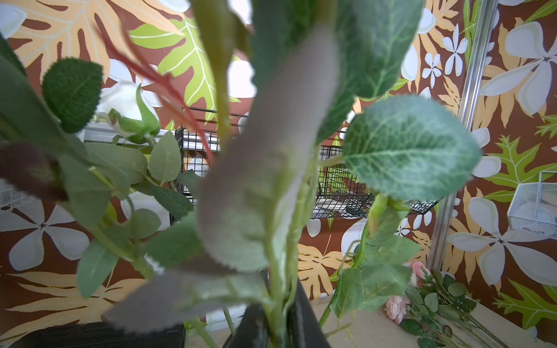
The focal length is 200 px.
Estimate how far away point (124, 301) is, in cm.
6.3
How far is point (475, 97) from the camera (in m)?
0.676
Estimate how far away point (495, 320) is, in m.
0.547
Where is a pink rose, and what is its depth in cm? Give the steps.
Pixel: (397, 302)
Edge pixels: (390, 318), (402, 296)
Size in the image = sqrt((402 - 390)^2 + (318 - 296)^2) = 25 px
Physical size: about 6.1 cm
Distance from the camera = focal length * physical size / size in the image = 200 * 6.1 / 25 = 48.8 cm
